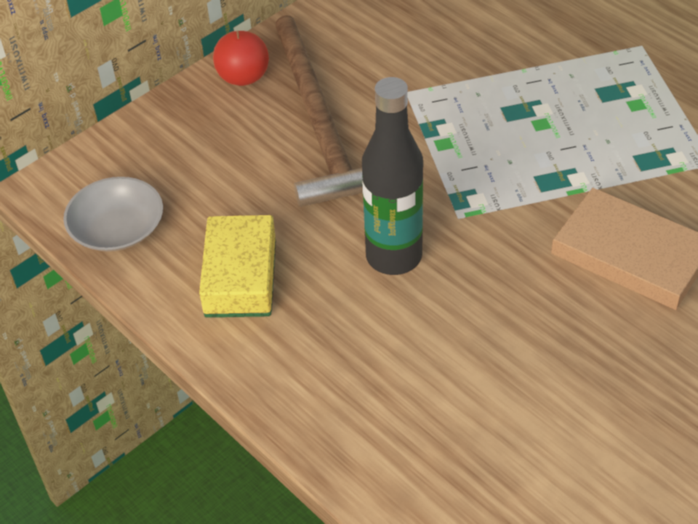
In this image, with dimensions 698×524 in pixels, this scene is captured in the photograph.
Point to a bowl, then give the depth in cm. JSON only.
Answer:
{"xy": [113, 213], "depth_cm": 138.5}

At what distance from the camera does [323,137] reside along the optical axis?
1.422 m

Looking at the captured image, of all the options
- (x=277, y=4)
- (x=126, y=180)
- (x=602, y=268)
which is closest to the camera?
(x=602, y=268)

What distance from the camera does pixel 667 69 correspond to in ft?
4.951

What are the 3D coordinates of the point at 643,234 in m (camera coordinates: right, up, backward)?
(0.303, 0.028, -1.311)

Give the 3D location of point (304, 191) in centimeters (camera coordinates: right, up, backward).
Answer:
(-4.8, 7.6, -136.8)

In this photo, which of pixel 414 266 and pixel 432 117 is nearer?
pixel 414 266

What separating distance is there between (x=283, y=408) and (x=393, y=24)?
0.582m

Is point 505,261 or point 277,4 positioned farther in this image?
point 277,4

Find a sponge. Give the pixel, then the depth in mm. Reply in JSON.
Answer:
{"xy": [238, 266], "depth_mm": 1282}

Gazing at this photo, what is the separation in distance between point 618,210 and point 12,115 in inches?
30.80

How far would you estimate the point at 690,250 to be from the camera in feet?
4.247

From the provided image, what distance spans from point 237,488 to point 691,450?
3.834 feet

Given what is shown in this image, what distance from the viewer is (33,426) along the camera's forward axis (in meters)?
2.017

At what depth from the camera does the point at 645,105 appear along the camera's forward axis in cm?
146.9

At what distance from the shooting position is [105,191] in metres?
1.392

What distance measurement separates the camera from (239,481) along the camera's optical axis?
220.7 centimetres

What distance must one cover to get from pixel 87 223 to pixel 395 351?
0.373 meters

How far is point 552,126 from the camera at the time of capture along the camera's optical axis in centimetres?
145.2
